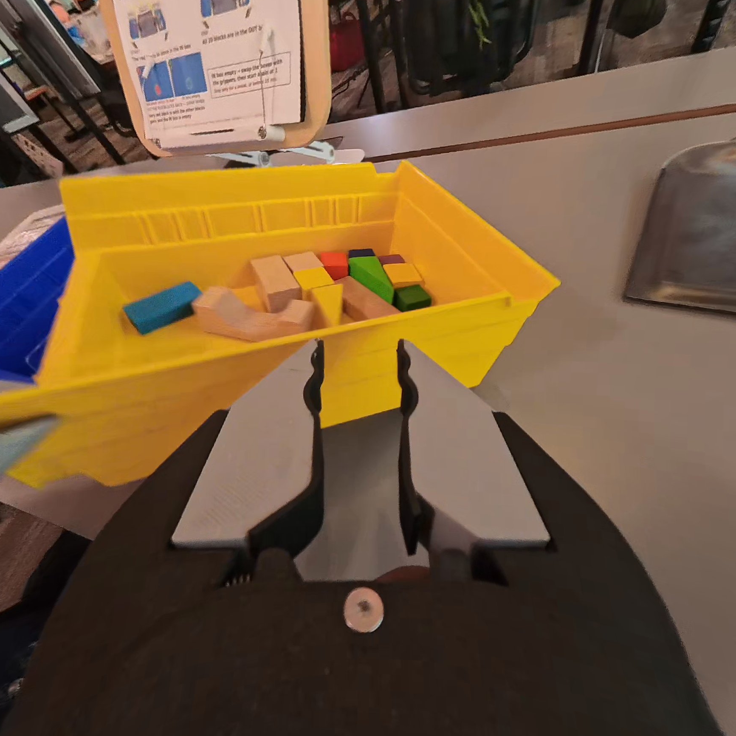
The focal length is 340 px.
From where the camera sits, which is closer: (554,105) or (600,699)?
(600,699)

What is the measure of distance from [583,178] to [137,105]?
0.598 meters

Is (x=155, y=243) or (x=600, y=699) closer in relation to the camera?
(x=600, y=699)

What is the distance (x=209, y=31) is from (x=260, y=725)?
22.61 inches

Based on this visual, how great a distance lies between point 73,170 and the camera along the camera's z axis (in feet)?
11.746

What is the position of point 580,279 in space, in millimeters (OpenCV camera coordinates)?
(191, -79, 313)

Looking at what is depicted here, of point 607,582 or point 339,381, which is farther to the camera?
point 339,381

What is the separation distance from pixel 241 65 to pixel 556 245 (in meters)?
0.398

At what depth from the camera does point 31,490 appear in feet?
1.088

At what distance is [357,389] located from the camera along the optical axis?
201 millimetres

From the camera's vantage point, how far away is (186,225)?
289 millimetres

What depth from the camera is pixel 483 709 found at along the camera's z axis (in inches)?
1.59

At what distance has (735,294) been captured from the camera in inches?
10.11

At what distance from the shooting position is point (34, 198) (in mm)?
931

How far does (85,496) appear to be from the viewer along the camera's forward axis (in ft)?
1.022

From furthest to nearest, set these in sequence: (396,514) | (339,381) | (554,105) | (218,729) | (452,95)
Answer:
(452,95)
(554,105)
(396,514)
(339,381)
(218,729)

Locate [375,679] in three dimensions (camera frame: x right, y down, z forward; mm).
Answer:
(1, 39, 42)

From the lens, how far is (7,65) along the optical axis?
442.2 centimetres

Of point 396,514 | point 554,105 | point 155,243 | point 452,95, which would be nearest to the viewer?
point 396,514

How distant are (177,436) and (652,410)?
0.976 feet

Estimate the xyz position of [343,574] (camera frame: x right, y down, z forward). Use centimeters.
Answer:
(-1.7, 13.7, 22.3)

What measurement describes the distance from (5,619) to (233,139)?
64.0 cm

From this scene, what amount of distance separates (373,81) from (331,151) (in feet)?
7.446
